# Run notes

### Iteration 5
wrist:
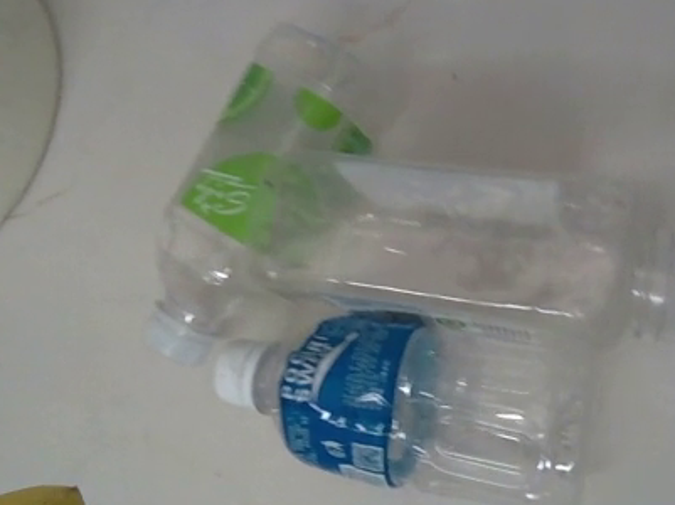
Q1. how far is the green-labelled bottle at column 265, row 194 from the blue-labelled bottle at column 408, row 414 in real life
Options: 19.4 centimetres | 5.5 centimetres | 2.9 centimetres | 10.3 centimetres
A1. 10.3 centimetres


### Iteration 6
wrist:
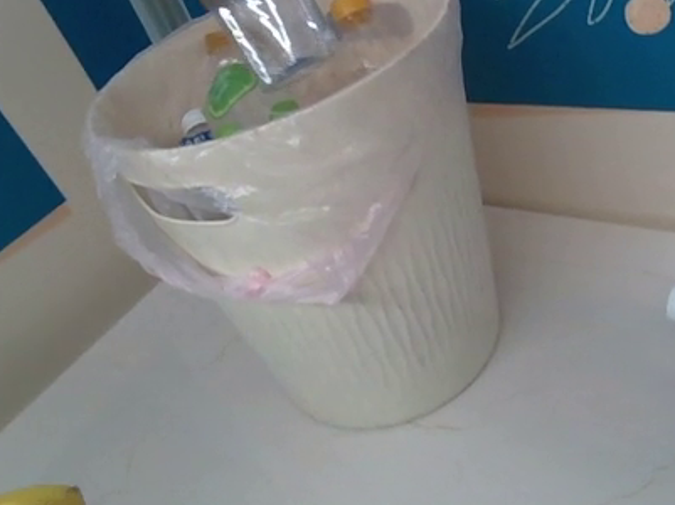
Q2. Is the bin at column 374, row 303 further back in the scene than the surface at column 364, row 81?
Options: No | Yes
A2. Yes

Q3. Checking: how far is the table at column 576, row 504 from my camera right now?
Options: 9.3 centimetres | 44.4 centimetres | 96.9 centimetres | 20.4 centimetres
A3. 44.4 centimetres

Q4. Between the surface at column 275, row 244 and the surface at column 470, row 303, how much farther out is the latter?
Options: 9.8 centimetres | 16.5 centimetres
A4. 9.8 centimetres

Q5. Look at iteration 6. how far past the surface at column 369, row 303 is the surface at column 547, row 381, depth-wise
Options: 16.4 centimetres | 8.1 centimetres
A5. 8.1 centimetres

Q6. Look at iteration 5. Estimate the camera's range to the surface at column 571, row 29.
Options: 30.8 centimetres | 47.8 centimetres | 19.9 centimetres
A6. 30.8 centimetres

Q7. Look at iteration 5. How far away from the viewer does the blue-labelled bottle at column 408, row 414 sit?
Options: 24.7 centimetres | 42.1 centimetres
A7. 24.7 centimetres

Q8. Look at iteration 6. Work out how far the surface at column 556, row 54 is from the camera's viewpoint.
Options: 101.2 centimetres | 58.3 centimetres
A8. 58.3 centimetres

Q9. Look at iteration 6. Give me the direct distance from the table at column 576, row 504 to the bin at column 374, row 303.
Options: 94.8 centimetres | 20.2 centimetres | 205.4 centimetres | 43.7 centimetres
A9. 20.2 centimetres

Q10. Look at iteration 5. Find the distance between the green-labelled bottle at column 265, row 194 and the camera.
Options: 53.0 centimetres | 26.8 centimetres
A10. 26.8 centimetres

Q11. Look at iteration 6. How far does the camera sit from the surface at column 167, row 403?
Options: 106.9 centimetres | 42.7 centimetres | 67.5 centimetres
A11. 67.5 centimetres

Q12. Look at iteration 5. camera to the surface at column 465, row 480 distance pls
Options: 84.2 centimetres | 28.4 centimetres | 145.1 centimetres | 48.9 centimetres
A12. 28.4 centimetres

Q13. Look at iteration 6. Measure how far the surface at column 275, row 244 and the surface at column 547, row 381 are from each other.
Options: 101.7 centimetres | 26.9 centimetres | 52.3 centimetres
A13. 26.9 centimetres

